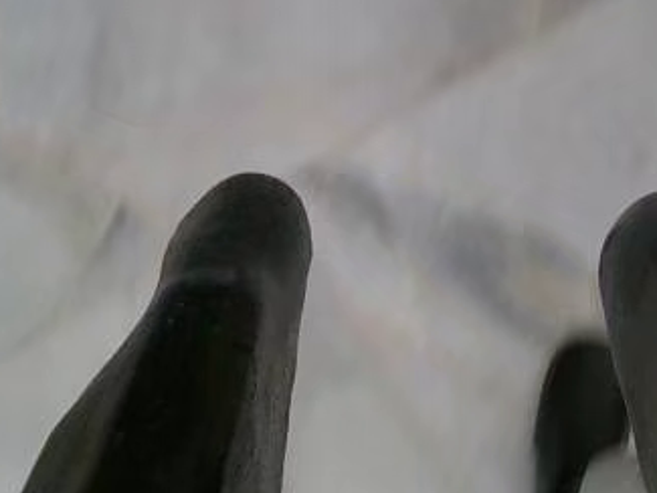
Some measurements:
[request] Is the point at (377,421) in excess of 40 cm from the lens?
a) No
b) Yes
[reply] b
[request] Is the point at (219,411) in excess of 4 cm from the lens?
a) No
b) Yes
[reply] b
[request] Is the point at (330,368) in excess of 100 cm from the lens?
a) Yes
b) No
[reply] b
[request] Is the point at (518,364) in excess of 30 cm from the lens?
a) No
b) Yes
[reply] b
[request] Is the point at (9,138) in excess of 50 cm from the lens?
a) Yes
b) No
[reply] a
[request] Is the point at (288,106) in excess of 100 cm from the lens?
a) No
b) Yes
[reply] a
